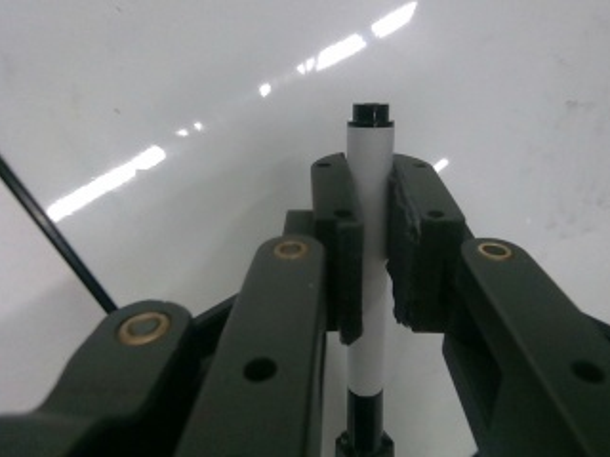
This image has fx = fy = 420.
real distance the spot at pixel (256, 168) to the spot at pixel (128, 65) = 4.1 cm
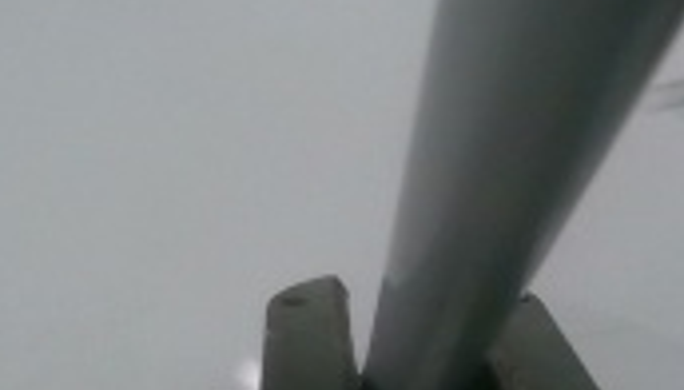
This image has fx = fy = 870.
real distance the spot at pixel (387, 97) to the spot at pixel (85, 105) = 6.6 cm
